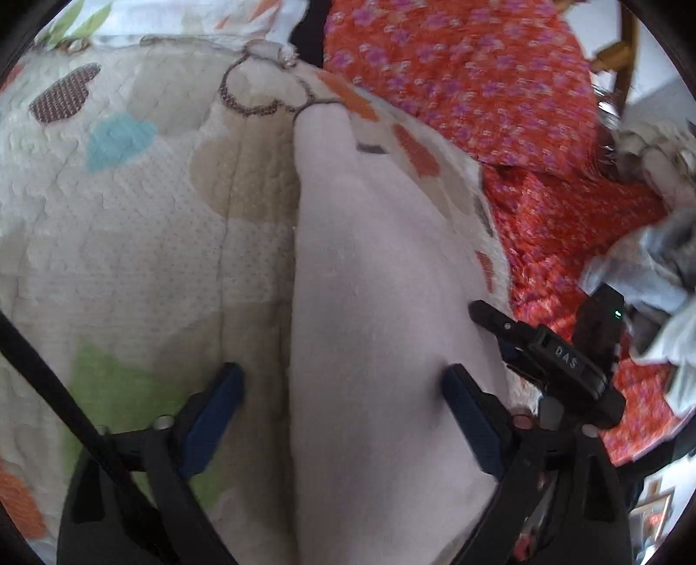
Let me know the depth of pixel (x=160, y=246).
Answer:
4.3 in
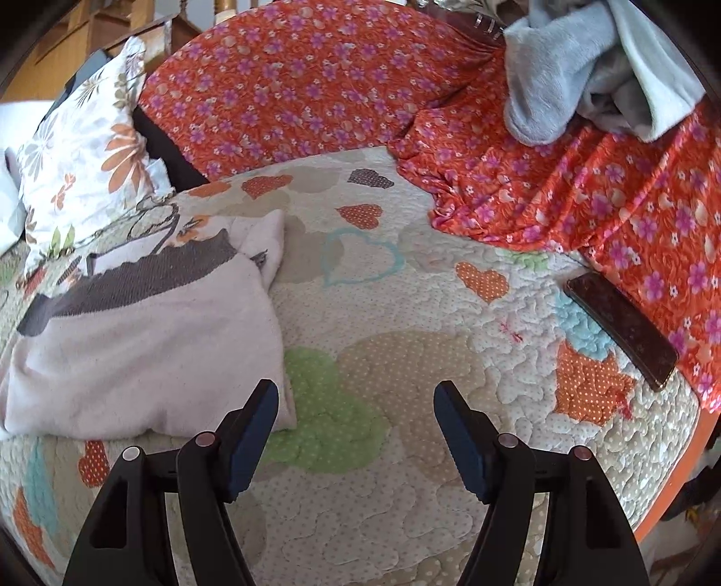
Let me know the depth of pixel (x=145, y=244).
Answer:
11.3 in
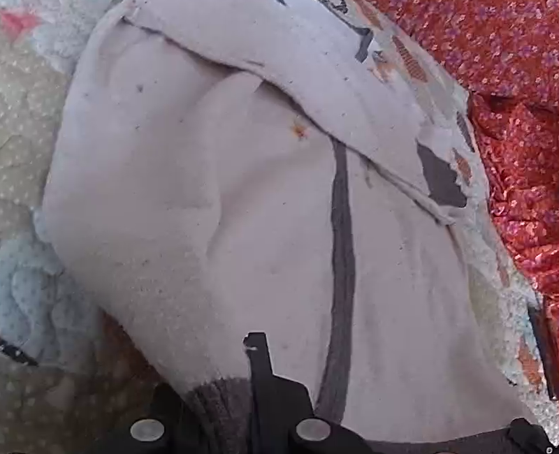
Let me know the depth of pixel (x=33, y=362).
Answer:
5.7 in
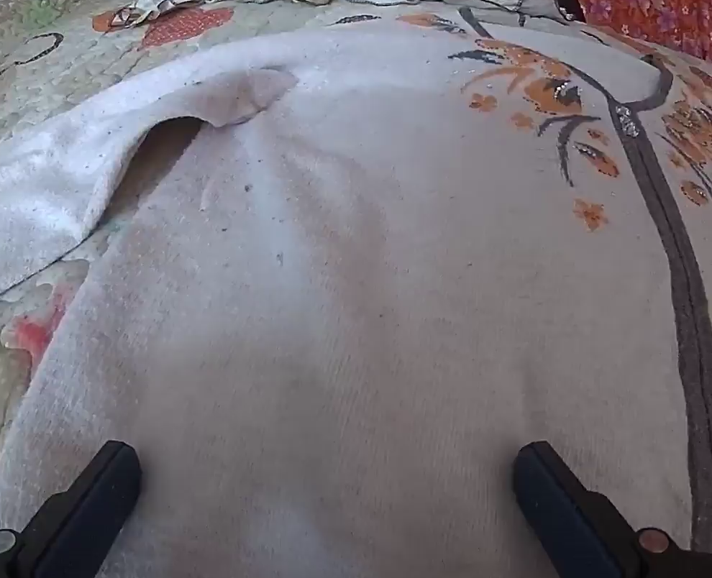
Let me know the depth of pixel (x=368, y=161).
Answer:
7.7 in
